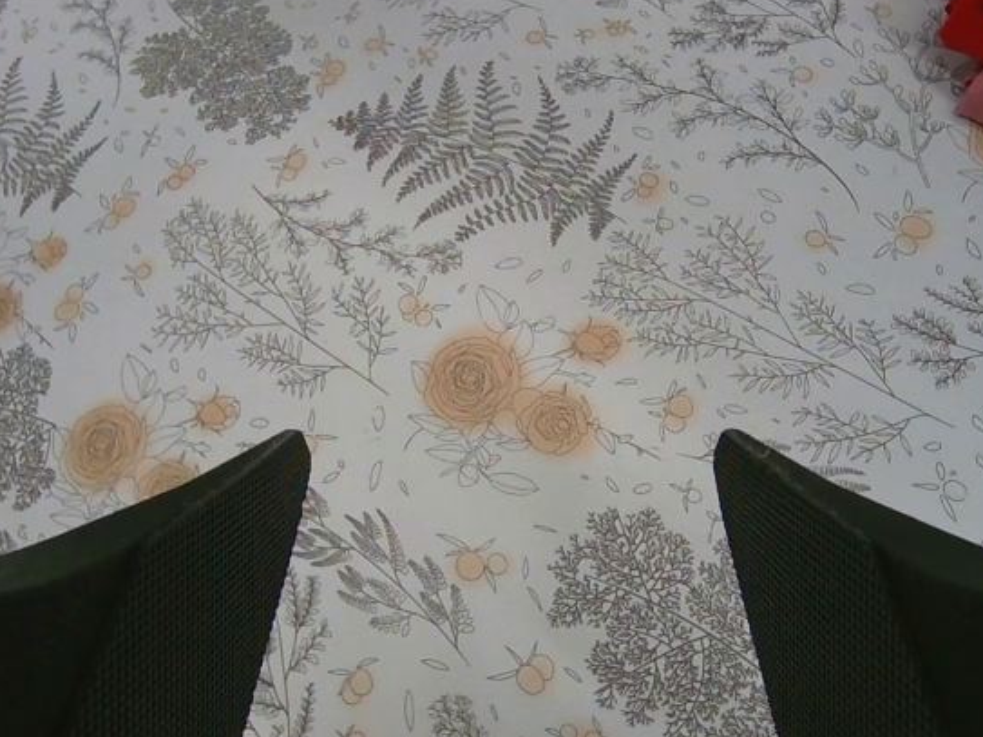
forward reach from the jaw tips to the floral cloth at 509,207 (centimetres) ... 18.8
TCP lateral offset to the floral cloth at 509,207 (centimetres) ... 0.3 left
